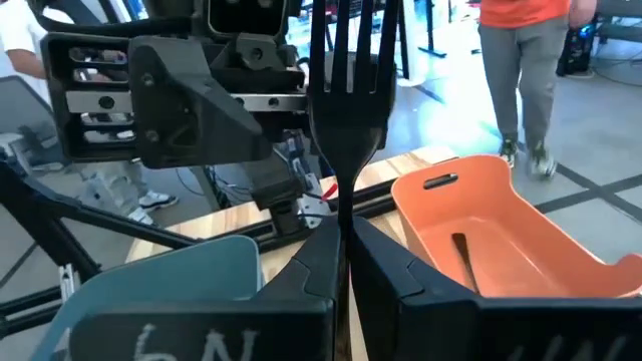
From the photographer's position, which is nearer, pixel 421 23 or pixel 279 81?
pixel 279 81

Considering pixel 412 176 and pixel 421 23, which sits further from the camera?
pixel 421 23

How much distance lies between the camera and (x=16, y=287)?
6.664 ft

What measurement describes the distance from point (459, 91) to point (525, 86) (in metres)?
1.49

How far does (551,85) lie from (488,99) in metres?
1.24

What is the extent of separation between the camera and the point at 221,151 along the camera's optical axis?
0.412 ft

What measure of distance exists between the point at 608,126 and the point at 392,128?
4.783 feet

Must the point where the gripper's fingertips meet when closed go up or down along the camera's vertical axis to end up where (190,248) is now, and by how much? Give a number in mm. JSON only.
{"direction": "down", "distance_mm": 85}

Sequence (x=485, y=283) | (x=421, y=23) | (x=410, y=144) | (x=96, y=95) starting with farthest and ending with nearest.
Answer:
1. (x=421, y=23)
2. (x=410, y=144)
3. (x=485, y=283)
4. (x=96, y=95)

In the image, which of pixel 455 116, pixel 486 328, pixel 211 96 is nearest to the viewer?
pixel 486 328

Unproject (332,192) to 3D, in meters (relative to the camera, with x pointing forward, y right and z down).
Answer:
(0.719, 0.030, 0.030)

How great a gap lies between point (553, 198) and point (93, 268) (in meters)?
2.00

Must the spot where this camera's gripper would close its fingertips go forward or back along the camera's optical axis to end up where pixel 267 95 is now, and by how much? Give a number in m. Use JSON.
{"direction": "forward", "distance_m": 0.068}

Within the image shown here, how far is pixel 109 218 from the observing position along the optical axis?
0.52m

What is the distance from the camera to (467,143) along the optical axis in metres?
2.35

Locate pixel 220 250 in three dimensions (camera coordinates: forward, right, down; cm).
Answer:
(48.6, -14.7, 10.7)

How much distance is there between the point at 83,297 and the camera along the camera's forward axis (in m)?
0.45

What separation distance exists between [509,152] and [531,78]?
0.55 meters

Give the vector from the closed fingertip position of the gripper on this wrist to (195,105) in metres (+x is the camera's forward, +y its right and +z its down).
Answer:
(0.017, -0.059, -0.047)

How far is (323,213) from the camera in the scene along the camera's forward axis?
64.3 cm

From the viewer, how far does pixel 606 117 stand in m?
2.24

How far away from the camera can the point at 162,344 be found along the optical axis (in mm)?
34

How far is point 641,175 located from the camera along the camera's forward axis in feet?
5.60

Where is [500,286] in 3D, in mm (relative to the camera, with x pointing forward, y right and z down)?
(443, 247, 148)

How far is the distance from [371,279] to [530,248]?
0.49 m

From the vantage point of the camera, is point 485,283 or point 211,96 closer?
point 211,96

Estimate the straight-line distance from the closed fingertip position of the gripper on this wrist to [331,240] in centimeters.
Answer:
2.5
